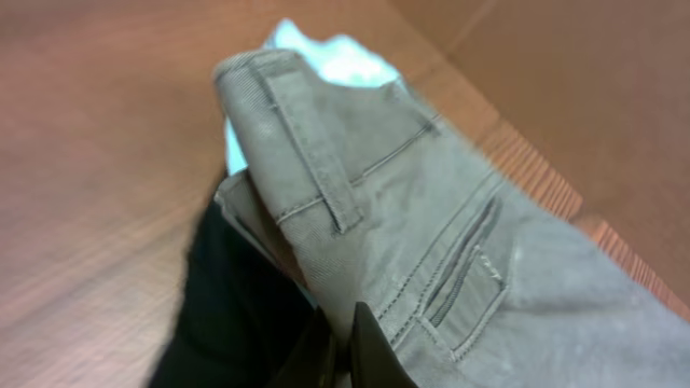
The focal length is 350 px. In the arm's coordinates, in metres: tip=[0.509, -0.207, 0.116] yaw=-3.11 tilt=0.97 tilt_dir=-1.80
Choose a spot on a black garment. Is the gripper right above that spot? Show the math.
Black garment: pixel (232, 314)
Going straight down, the gripper lands at: (270, 348)
Offset right in the picture ≈ -0.021 m
Offset up in the picture ≈ 0.017 m
Picture right, in the arm's axes = (cos(yaw), sin(yaw)) = (cos(-3.11), sin(-3.11)) = (-1.000, -0.032)
Picture up, in the arm's axes = (-sin(yaw), cos(yaw)) = (0.032, -1.000)
Move = offset right * picture right + offset up * picture up = -0.021 * (-1.000, -0.032) + 0.017 * (0.032, -1.000) = (0.022, -0.016) m
New position = tip + move = (0.509, -0.207) + (0.022, -0.016) = (0.531, -0.223) m
Distance to move = sqrt(0.022^2 + (-0.016)^2) = 0.027 m
Lined up (within 0.02 m)? 0.027 >= 0.02, so no
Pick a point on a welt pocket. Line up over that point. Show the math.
Welt pocket: pixel (464, 271)
Going straight down, the gripper lands at: (270, 348)
Offset right in the picture ≈ 0.108 m
Offset up in the picture ≈ 0.046 m
Picture right, in the arm's axes = (cos(yaw), sin(yaw)) = (cos(-3.11), sin(-3.11)) = (-1.000, -0.032)
Picture up, in the arm's axes = (-sin(yaw), cos(yaw)) = (0.032, -1.000)
Move = offset right * picture right + offset up * picture up = 0.108 * (-1.000, -0.032) + 0.046 * (0.032, -1.000) = (-0.107, -0.049) m
New position = tip + move = (0.509, -0.207) + (-0.107, -0.049) = (0.402, -0.256) m
Distance to move = sqrt((-0.107)^2 + (-0.049)^2) = 0.118 m
Lined up before moving (within 0.02 m)? 0.118 >= 0.02, so no
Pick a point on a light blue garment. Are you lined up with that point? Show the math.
Light blue garment: pixel (325, 58)
Going straight down, the gripper lands at: (270, 348)
Offset right in the picture ≈ 0.022 m
Offset up in the picture ≈ 0.226 m
Picture right, in the arm's axes = (cos(yaw), sin(yaw)) = (cos(-3.11), sin(-3.11)) = (-1.000, -0.032)
Picture up, in the arm's axes = (-sin(yaw), cos(yaw)) = (0.032, -1.000)
Move = offset right * picture right + offset up * picture up = 0.022 * (-1.000, -0.032) + 0.226 * (0.032, -1.000) = (-0.015, -0.227) m
New position = tip + move = (0.509, -0.207) + (-0.015, -0.227) = (0.494, -0.434) m
Distance to move = sqrt((-0.015)^2 + (-0.227)^2) = 0.227 m
Lined up (within 0.02 m)? 0.227 >= 0.02, so no
